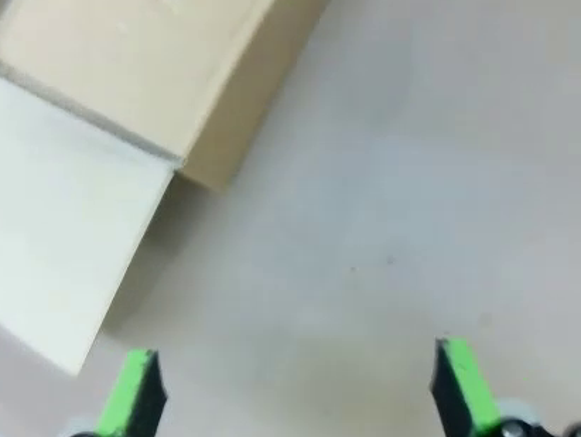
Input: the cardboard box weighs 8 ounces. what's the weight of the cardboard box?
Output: 8 ounces
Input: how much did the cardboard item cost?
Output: can't tell the price from a photo.
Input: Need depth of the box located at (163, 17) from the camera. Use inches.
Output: about 9.4 in
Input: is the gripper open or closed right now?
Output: it's open
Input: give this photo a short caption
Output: open cardboard box near a gripper
